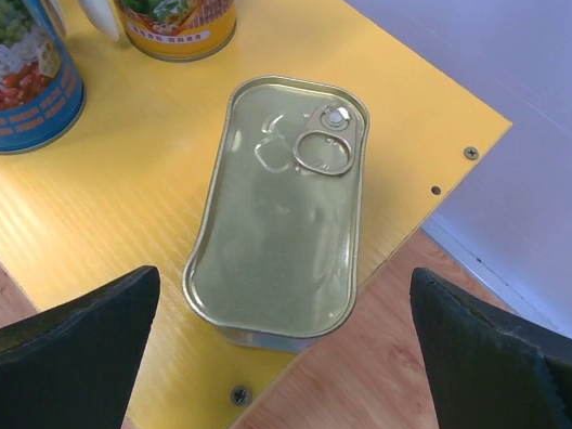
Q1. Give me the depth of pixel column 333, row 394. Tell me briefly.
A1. Pixel column 333, row 394 has a depth from the camera of 48.9 cm.

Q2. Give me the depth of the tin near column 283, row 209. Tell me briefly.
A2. The tin near column 283, row 209 has a depth from the camera of 14.8 cm.

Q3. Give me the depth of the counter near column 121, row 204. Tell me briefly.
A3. The counter near column 121, row 204 has a depth from the camera of 19.8 cm.

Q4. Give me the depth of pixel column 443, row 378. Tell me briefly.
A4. Pixel column 443, row 378 has a depth from the camera of 11.4 cm.

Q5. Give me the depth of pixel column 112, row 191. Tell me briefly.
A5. Pixel column 112, row 191 has a depth from the camera of 20.0 cm.

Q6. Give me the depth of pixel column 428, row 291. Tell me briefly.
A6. Pixel column 428, row 291 has a depth from the camera of 12.9 cm.

